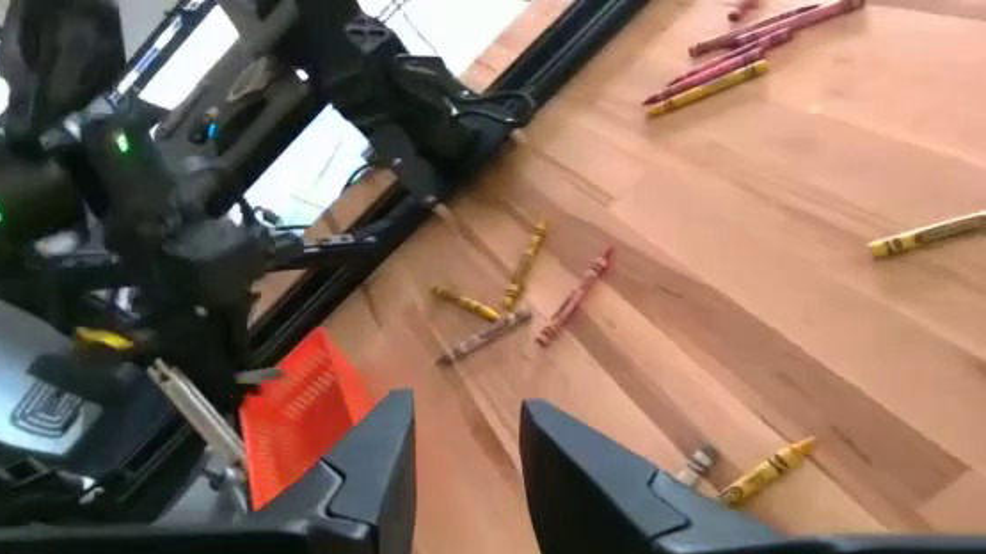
Suppose the red crayon near (601, 265) and the short yellow crayon near (928, 233) swapped spots. In the image, which side of the short yellow crayon near (928, 233) would the red crayon near (601, 265) then be on: left or right?
right

Which direction, right or left from the camera's perspective, does the short yellow crayon near (928, 233) travel if someone pushes it directly toward the red crayon near (601, 265)?
left

